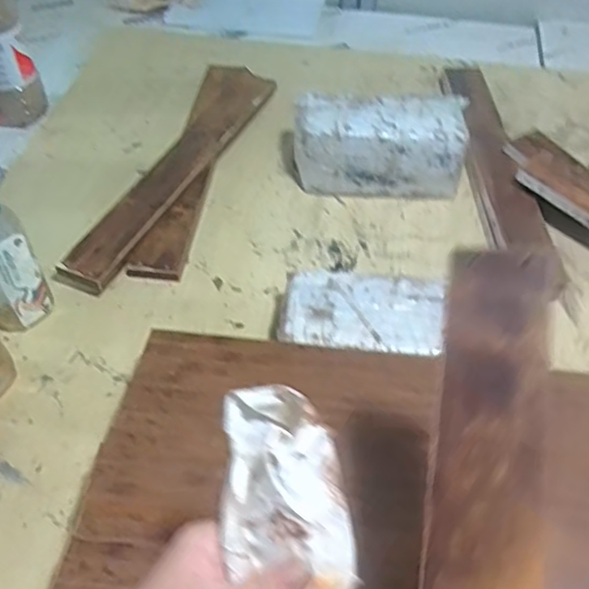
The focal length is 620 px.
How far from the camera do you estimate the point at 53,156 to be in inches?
34.03

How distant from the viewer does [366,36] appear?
116.2cm

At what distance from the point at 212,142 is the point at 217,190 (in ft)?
0.26

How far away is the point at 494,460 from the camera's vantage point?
341 mm

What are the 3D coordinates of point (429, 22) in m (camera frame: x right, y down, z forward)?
(0.259, -0.521, 1.196)

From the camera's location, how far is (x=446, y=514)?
1.113 feet

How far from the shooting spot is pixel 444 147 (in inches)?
30.70

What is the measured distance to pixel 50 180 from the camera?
2.673ft

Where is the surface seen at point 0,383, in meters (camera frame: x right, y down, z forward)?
(-0.291, 0.088, 0.617)

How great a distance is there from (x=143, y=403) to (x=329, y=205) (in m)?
0.40

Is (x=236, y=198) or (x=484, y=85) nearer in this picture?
(x=236, y=198)

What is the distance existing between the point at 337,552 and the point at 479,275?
7.22 inches

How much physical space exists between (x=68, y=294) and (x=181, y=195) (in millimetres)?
192

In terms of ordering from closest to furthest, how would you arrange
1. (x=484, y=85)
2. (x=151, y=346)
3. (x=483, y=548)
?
(x=483, y=548), (x=151, y=346), (x=484, y=85)

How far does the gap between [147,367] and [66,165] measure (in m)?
0.40

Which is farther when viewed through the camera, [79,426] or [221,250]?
[221,250]

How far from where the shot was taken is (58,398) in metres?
0.63

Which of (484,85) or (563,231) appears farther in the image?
(484,85)

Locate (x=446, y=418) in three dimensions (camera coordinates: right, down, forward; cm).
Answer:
(8.7, 7.0, 35.5)

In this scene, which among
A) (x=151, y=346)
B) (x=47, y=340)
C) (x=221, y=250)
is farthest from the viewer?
(x=221, y=250)

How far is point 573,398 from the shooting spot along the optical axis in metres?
0.55

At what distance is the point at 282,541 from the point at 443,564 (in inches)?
3.42

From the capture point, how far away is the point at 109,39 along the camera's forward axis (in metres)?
1.14
